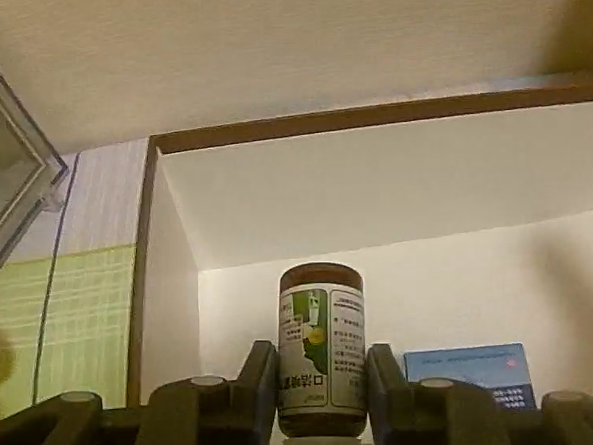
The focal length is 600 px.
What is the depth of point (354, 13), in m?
0.453
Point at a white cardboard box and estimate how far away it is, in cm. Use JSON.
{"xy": [549, 222], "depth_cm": 40.1}
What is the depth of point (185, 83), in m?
0.464
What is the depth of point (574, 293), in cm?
36.0
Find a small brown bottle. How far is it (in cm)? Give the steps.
Pixel: (320, 298)
Edge pixels: (320, 262), (322, 434)
Apparent span = √((322 - 320)² + (434 - 262)²) = 172 px
True span ≈ 4.5 cm
Distance = focal length × true span / apparent span = 600 × 4.5 / 172 = 15.7 cm
